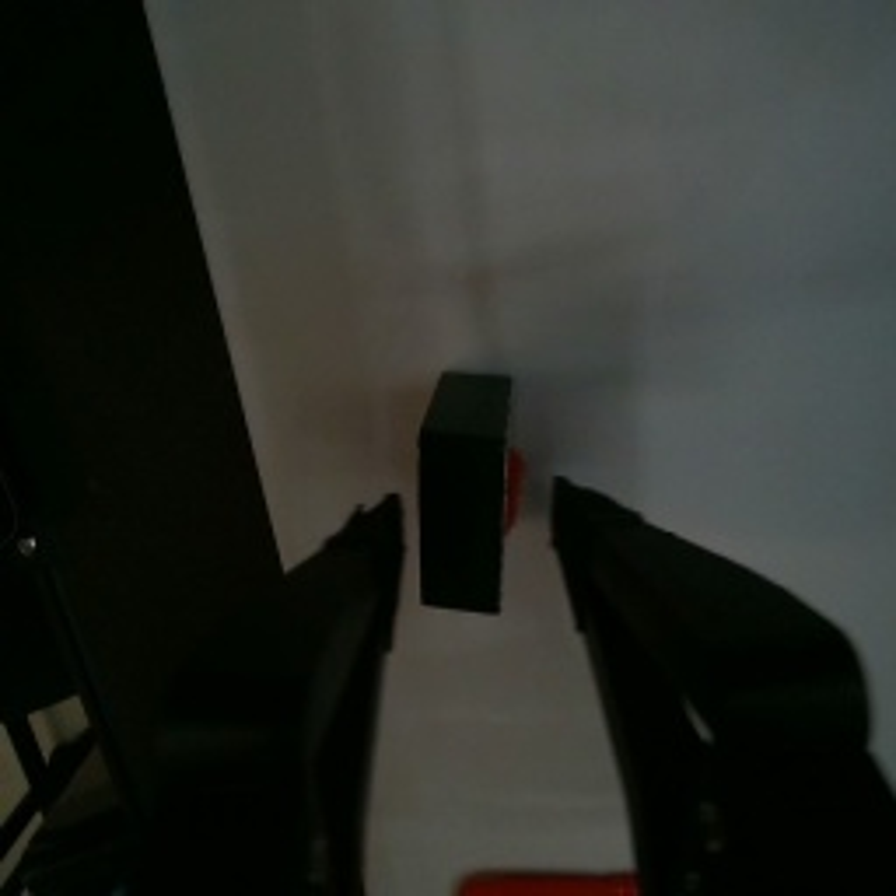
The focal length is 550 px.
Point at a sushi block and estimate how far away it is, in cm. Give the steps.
Position in the image: (467, 498)
Edges: (422, 490), (502, 494)
Apparent span = √((502 − 422)² + (494 − 490)²) = 80 px
True span ≈ 2.1 cm
Depth = focal length × true span / apparent span = 550 × 2.1 / 80 = 14.4 cm
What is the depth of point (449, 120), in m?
0.149
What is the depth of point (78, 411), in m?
0.194
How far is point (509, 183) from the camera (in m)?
0.151
